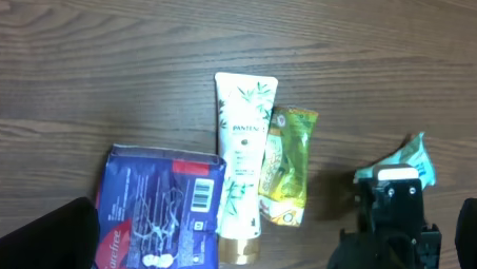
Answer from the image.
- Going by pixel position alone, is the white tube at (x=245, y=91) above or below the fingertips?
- The white tube at (x=245, y=91) appears above the fingertips in the photo.
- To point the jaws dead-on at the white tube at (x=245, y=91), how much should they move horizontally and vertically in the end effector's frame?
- Move 3.2 centimeters to the left and 10.5 centimeters down.
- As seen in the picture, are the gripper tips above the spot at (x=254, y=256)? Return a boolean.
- True.
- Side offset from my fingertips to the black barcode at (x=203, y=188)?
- 7.0 centimeters to the left.
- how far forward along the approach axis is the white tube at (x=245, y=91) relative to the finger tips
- It's 30.3 centimeters.
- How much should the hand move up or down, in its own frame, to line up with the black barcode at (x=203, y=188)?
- You'd move 16.8 centimeters down.
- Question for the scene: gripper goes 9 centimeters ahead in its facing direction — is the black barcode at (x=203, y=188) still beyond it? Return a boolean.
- true
